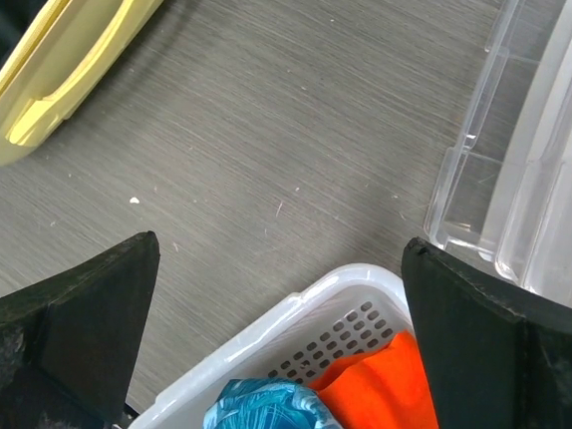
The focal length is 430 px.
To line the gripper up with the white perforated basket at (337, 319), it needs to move 2 in right.
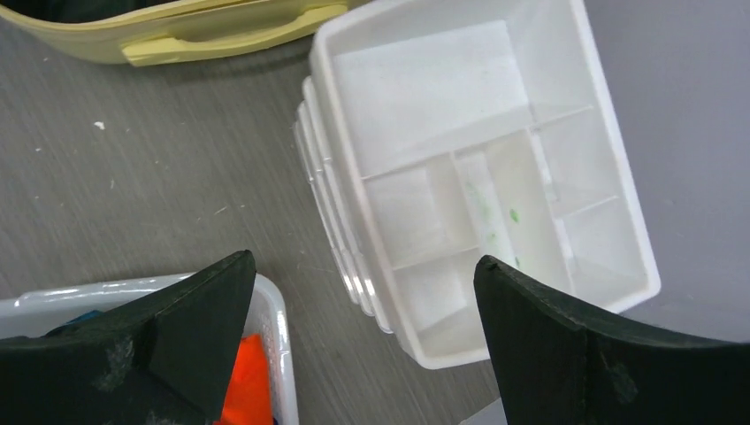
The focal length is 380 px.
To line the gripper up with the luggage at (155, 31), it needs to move 7 in left.
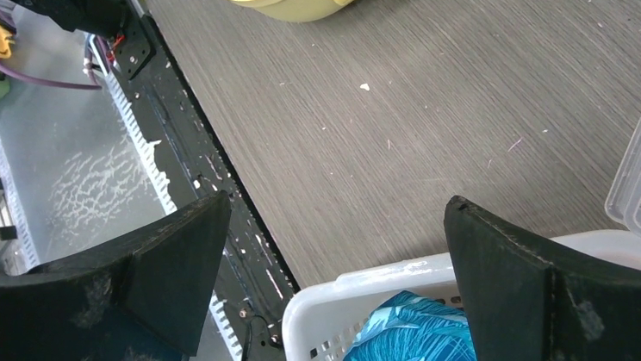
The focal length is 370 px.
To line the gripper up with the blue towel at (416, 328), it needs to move 2 in right.
